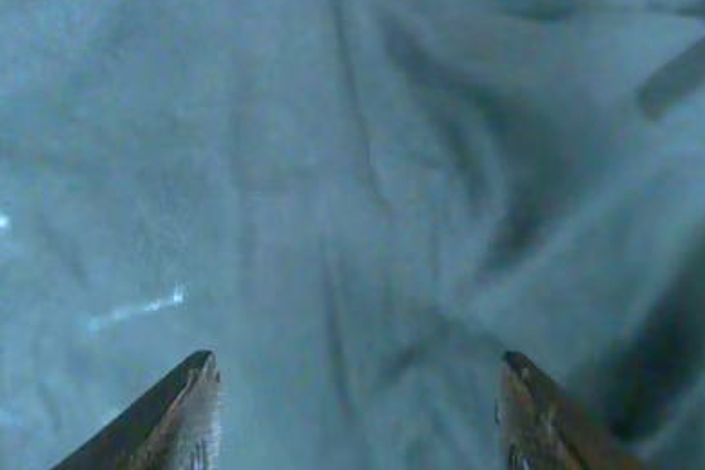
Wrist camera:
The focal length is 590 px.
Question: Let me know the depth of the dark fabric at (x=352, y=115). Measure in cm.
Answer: Around 19.3 cm.

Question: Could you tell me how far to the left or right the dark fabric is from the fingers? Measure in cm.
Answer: Left by 0.3 cm.

